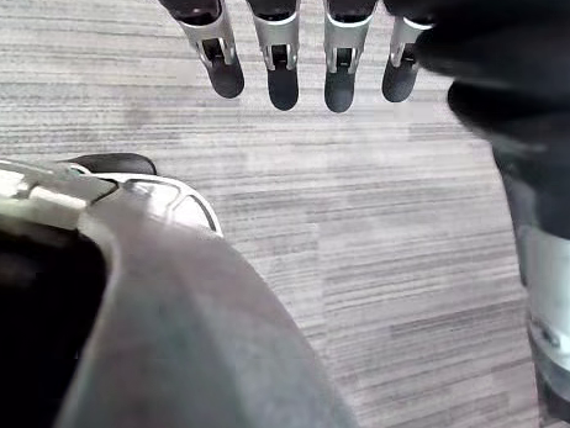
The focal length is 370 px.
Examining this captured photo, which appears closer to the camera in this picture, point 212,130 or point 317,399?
point 317,399

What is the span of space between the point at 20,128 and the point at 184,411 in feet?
1.92

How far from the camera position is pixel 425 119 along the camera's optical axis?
2.219 ft

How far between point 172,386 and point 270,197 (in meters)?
0.53

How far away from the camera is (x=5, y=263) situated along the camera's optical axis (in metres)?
0.17

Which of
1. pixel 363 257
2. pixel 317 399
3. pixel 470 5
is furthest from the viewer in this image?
pixel 363 257

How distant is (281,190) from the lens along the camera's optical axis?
619 mm

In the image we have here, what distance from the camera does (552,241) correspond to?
73mm

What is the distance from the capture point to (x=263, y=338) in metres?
0.10

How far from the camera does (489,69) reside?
58mm

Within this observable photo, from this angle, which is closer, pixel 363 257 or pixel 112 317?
pixel 112 317

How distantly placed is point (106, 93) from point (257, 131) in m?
0.22

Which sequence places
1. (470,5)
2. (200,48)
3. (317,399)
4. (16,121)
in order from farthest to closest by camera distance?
(16,121)
(200,48)
(317,399)
(470,5)

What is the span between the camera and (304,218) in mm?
629

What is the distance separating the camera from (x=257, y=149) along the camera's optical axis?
0.61 m

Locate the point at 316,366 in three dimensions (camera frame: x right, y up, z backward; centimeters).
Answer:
(0.9, -4.3, -10.7)

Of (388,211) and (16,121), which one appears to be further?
(388,211)

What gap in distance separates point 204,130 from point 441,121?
43.7 centimetres

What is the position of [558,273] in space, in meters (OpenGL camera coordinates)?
(0.059, -0.013, -0.077)

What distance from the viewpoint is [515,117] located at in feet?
0.20

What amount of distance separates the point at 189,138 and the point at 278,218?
185mm

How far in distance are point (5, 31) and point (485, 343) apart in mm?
936

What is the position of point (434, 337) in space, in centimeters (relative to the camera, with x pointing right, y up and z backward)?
(28.3, -23.2, -69.2)
